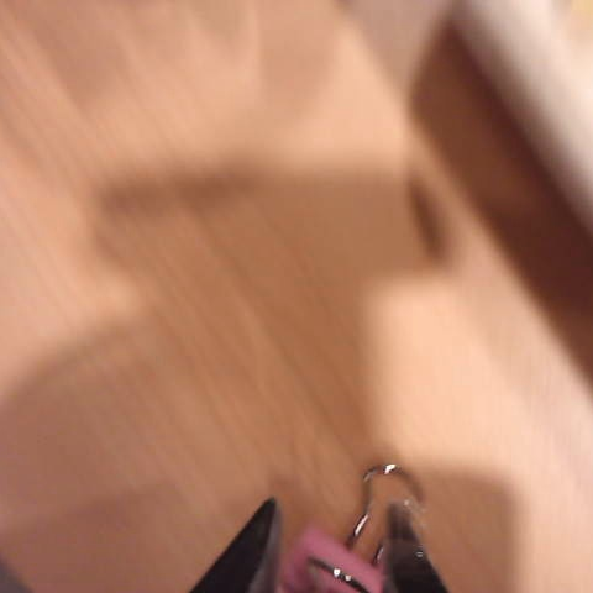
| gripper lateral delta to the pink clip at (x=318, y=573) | left 0.5 cm |
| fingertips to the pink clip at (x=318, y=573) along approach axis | 1.1 cm |
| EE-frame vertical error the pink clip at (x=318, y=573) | down 3.5 cm |
